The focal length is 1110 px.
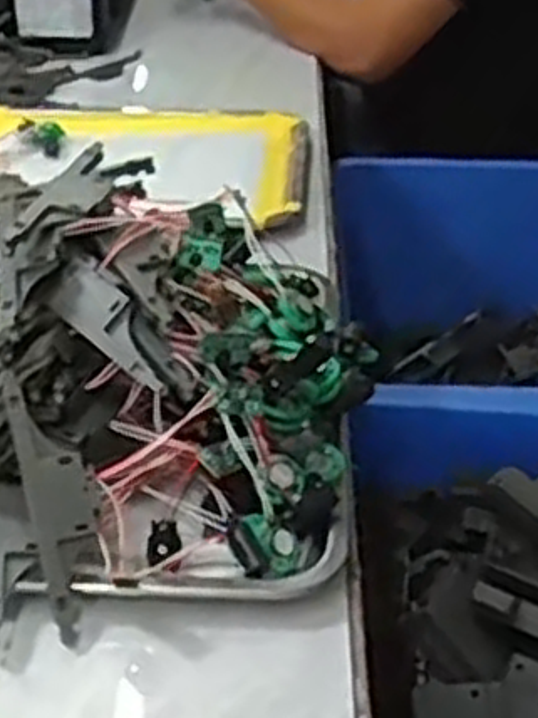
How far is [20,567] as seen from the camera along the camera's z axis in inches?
22.40

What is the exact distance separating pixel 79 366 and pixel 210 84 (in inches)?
34.22

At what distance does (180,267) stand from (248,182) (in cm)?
53.4

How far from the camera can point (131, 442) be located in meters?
0.626

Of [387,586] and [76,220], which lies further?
[387,586]

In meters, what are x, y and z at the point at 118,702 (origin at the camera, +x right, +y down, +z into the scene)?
(-0.072, 0.163, 0.524)

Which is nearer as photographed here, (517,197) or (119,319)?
(119,319)

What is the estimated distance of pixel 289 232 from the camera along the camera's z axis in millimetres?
954

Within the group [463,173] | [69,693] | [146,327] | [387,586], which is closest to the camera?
[69,693]

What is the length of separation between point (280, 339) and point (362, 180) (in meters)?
0.701

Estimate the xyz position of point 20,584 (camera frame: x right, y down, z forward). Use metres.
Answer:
(-0.129, 0.117, 0.568)

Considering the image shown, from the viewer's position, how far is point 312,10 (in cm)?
138.0

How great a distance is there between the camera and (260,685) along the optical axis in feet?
1.769

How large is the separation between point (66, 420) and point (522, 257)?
0.912 metres

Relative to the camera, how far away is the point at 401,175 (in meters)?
1.322

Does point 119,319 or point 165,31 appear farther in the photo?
point 165,31

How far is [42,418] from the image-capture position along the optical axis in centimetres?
60.3

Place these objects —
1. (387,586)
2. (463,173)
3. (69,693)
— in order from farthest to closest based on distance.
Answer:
(463,173) → (387,586) → (69,693)

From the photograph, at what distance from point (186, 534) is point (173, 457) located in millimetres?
44

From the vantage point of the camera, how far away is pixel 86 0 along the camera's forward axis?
1331 mm

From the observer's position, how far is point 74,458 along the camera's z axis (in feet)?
1.897

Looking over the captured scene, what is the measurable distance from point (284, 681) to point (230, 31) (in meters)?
1.066

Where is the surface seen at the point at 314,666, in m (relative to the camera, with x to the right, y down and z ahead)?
(0.022, 0.152, 0.547)
